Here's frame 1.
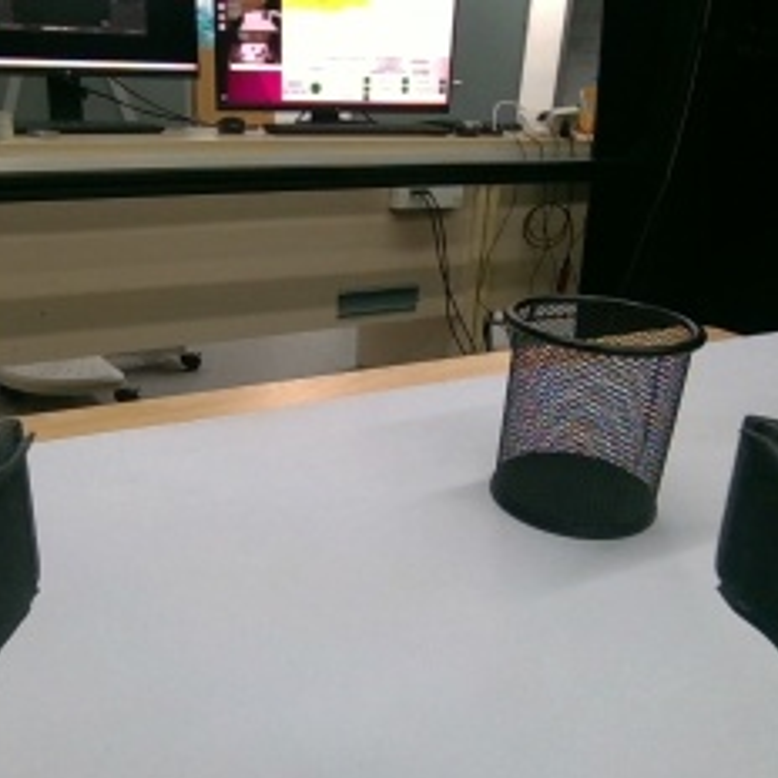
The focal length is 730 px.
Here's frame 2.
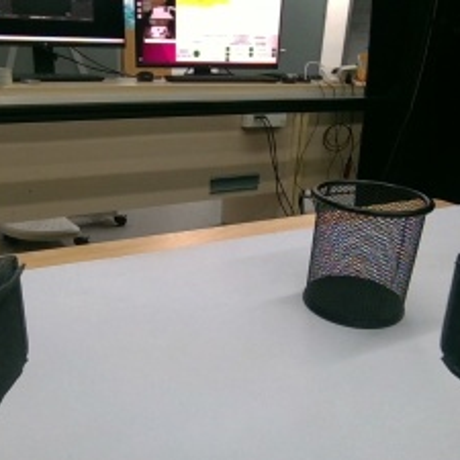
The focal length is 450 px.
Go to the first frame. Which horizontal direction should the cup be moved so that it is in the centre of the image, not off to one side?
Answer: Left.
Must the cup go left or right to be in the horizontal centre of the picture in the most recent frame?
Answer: Left.
